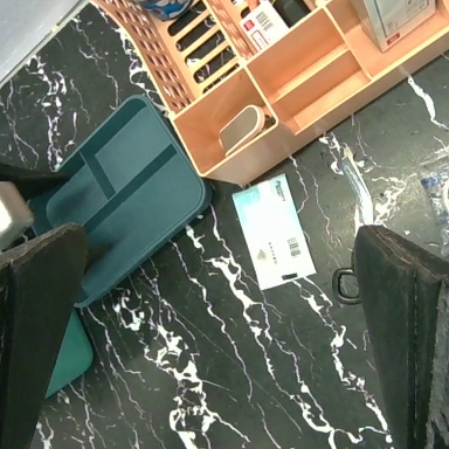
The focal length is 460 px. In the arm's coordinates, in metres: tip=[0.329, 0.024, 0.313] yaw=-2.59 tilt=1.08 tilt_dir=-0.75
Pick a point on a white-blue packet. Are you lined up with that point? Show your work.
White-blue packet: at (273, 230)
Going straight down, the gripper lands at: (373, 239)
Offset right in the image ≈ -0.097 m
Offset up in the image ≈ 0.009 m
Image right, in the arm's axes = (cos(yaw), sin(yaw)) = (cos(-2.59), sin(-2.59)) = (-0.852, -0.524)
Image up, in the arm's axes = (-sin(yaw), cos(yaw)) = (0.524, -0.852)
Move = offset right × image right + offset up × image up = -0.097 × (-0.852, -0.524) + 0.009 × (0.524, -0.852) = (0.087, 0.043) m
New position = tip + move = (0.329, 0.024) + (0.087, 0.043) = (0.416, 0.067) m
Distance to move = √(0.087² + 0.043²) = 0.097 m
Lined up (within 0.02 m)? 0.097 ≥ 0.02, so no
